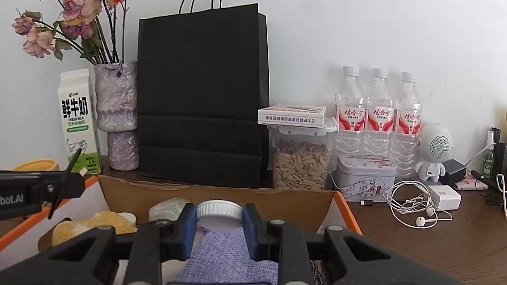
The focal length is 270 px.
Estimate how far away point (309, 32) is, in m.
0.481
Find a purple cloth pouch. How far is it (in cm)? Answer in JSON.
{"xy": [220, 259], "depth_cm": 19.4}
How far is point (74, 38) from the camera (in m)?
0.512
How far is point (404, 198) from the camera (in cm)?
38.0
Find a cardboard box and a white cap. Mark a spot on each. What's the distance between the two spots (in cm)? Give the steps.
Cardboard box: at (316, 211), depth ≈ 30.4 cm
White cap: at (216, 216), depth ≈ 13.9 cm
Gap in the image plane ≈ 12.6 cm
Depth gap = 30.4 − 13.9 = 16.5 cm
Total distance = √(gap in the image plane² + depth gap²) = √(12.6² + 16.5²) = 20.8 cm
